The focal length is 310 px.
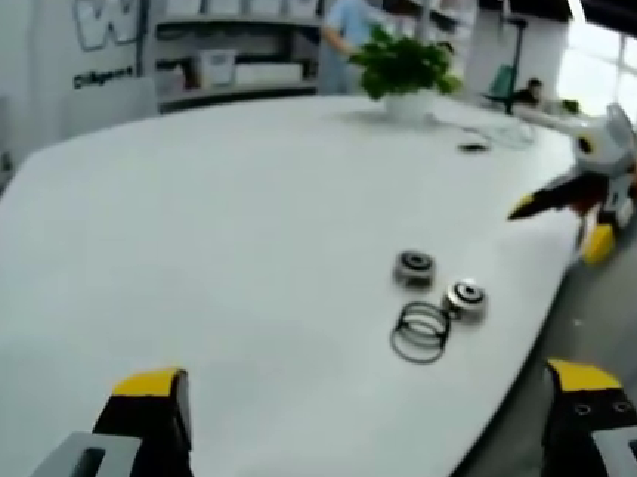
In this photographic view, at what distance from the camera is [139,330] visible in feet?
0.731

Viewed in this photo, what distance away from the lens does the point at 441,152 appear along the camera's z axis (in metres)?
0.677

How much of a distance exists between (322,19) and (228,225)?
2.540 meters

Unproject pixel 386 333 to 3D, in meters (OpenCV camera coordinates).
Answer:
(0.053, 0.076, 0.237)

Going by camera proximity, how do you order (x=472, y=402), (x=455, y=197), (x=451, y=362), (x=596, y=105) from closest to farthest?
(x=472, y=402) < (x=451, y=362) < (x=455, y=197) < (x=596, y=105)

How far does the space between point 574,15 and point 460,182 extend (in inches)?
194.25

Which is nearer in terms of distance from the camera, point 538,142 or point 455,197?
point 455,197

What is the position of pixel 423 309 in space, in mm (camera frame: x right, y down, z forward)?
(91, 63, 259)

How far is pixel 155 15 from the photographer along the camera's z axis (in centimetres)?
141.6

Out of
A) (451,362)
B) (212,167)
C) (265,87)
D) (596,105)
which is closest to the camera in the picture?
(451,362)

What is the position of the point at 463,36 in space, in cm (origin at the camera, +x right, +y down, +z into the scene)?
(191.6, -280.6, 332.6)

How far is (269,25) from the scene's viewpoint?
7.351 feet

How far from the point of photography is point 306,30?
2.458 meters

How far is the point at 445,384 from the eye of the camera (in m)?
0.194

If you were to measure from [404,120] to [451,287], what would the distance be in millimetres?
783

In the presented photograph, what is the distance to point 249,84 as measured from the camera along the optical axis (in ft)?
7.395

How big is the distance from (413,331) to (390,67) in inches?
32.46

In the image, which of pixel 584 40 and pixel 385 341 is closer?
pixel 385 341

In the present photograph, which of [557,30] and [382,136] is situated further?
[557,30]

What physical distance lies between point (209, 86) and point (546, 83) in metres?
4.350

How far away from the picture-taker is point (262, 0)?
1.770 metres

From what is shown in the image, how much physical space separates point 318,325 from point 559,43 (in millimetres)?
5142

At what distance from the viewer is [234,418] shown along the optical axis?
0.563ft
